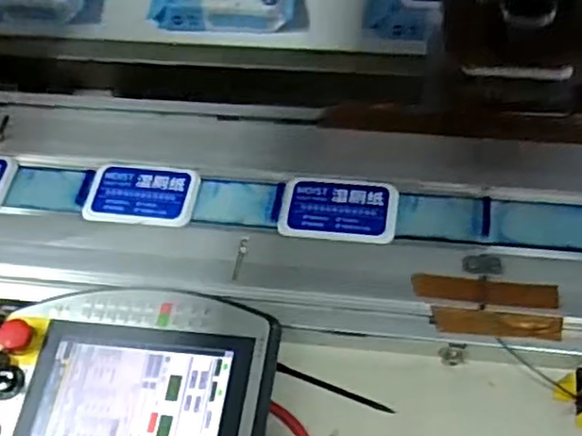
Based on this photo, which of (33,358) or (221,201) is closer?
(33,358)

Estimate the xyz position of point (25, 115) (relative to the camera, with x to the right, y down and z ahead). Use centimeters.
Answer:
(-29.0, -10.7, 76.1)

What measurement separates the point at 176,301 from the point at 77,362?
97 mm

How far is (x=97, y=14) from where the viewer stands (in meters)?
0.89

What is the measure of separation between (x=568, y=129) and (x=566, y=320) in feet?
0.73

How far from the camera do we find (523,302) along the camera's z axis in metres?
0.58

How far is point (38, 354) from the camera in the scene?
0.57 m

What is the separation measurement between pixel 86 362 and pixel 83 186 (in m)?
0.21

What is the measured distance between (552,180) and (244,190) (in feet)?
1.00

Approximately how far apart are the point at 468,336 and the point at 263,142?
0.980 ft

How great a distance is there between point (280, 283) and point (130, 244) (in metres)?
0.15

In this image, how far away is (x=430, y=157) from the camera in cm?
70.2

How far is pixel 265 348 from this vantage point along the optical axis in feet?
1.79

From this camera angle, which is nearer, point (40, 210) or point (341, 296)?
point (341, 296)

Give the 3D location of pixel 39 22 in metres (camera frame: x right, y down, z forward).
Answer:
(-0.318, -0.242, 0.900)

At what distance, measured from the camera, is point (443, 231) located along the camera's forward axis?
0.63 m

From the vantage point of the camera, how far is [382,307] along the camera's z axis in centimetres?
59.5

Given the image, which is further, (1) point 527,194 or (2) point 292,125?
(2) point 292,125

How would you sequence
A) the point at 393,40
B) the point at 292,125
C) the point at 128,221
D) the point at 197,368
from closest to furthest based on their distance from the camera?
the point at 197,368
the point at 128,221
the point at 292,125
the point at 393,40

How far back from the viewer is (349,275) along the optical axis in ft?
2.00

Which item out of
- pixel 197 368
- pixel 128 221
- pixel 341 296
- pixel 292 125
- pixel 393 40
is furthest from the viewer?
pixel 393 40

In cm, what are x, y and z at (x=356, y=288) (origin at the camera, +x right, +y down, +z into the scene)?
(6.0, 6.6, 60.5)

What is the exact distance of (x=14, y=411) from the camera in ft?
1.77
